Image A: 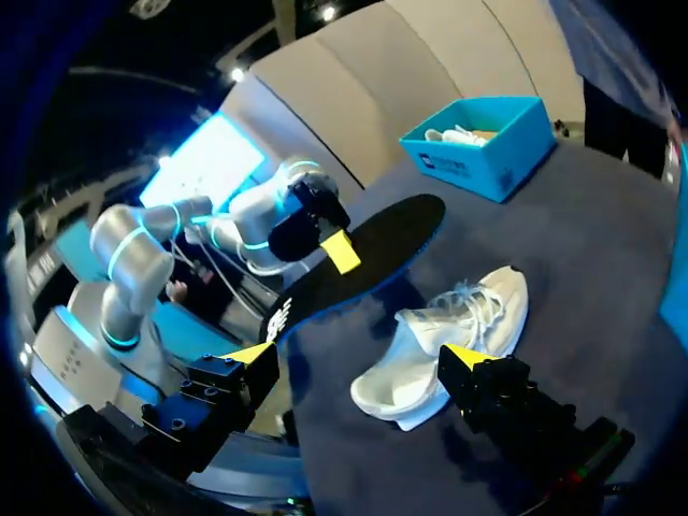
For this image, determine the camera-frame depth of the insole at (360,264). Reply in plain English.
Its depth is about 209 mm.
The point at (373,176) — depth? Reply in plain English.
1850 mm.
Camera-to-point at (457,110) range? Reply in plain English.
618 mm or so.
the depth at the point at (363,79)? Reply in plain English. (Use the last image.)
It's roughly 1463 mm from the lens.
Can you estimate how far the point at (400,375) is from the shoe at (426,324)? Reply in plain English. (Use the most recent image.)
I get 110 mm.
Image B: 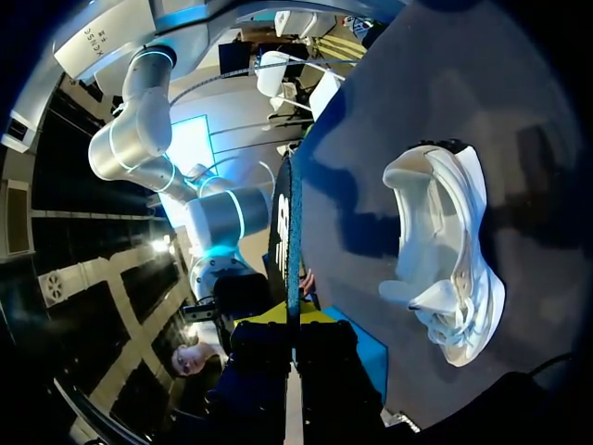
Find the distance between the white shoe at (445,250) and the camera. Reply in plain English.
Somewhere near 190 mm.
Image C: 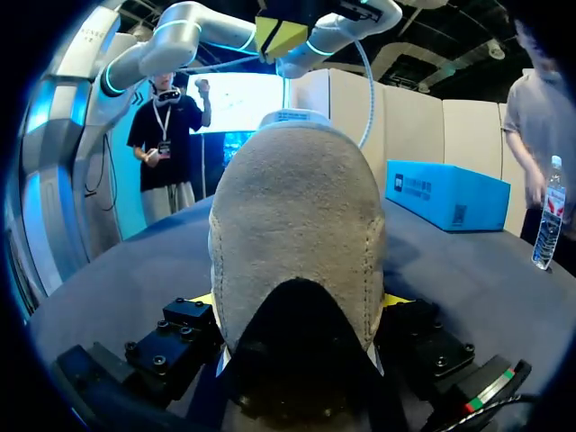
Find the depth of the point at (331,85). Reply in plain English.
Looks like 1464 mm.
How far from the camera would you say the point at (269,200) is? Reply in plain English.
Looks like 76 mm.
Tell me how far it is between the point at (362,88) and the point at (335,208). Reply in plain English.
Estimated: 2095 mm.
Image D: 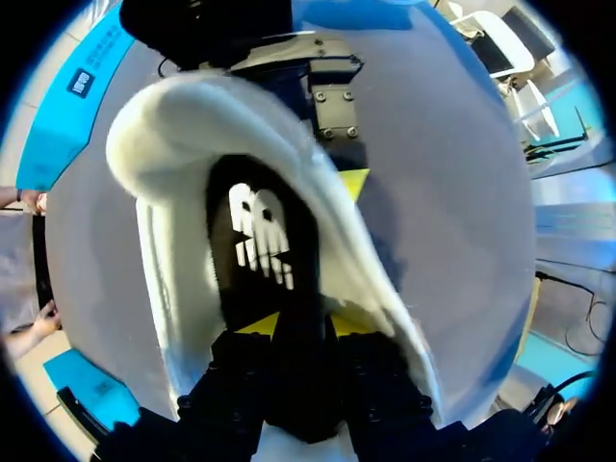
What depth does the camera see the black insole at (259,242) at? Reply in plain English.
About 106 mm.
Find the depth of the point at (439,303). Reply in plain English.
The depth is 145 mm.
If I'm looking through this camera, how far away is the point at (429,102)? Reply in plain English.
140 mm.
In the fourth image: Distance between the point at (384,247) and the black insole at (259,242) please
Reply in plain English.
Straight line: 93 mm.
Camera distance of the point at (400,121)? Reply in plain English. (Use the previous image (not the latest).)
Roughly 1665 mm.
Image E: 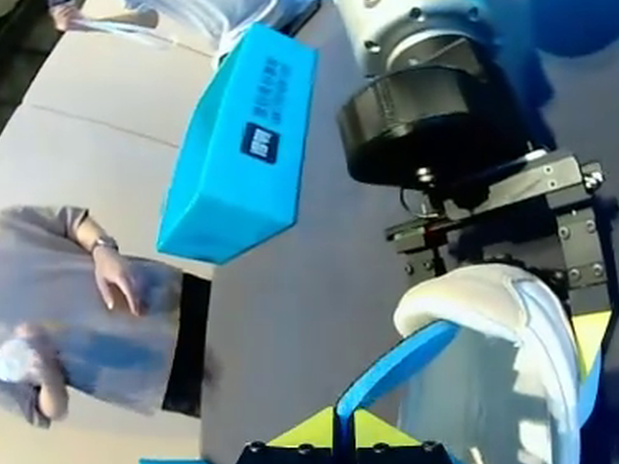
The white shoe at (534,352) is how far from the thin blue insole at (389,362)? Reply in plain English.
Roughly 55 mm.
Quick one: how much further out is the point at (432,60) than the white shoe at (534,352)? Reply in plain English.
It's 57 mm farther away.
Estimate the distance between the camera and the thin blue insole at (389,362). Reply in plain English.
I'd say 112 mm.
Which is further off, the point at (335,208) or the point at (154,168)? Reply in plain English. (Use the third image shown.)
The point at (154,168) is further.
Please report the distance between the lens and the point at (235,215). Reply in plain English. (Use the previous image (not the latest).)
The camera is 105 mm from the point at (235,215).
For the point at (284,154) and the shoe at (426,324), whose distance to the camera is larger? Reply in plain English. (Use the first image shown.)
The more distant is the point at (284,154).
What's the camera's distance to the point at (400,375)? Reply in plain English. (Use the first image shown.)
The camera is 275 mm from the point at (400,375).
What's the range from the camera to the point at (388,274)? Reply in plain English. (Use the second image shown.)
Its depth is about 369 mm.
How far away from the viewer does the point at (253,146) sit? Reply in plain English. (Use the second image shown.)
2030 mm from the camera.
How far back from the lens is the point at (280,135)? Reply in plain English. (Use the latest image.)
Somewhere near 503 mm.
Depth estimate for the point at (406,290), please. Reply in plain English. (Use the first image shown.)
Estimated at 454 mm.
